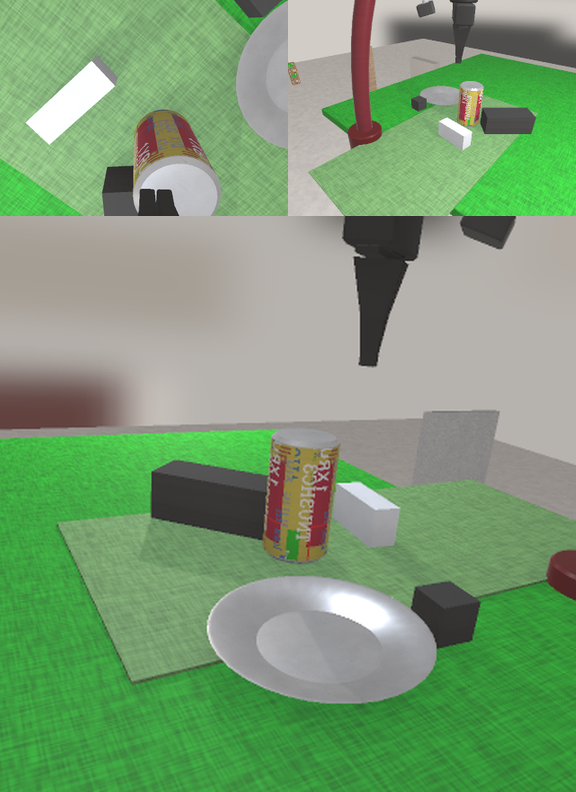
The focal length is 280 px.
- What distance is the block at x=73, y=100 from the camera at?
- approximately 265 millimeters
- What depth would a depth sensor at the camera report for the can at x=175, y=167?
- approximately 200 millimeters
- Let me check the distance from the spot at pixel x=64, y=117 to the block at x=73, y=100.
- approximately 20 millimeters
- So how far is the spot at pixel x=7, y=64 from the can at x=175, y=167?
- approximately 211 millimeters
- Is the camera more than 580 millimeters away from the spot at pixel x=51, y=134?
- no
- I'm trying to figure out if the spot at pixel x=228, y=129 or the spot at pixel x=89, y=88 is closer to the camera. Which?
- the spot at pixel x=89, y=88
- From this vantage point, how far off is the spot at pixel x=64, y=117?
- approximately 270 millimeters
- Compute the depth of the spot at pixel x=283, y=22 in camera coordinates.
- approximately 281 millimeters
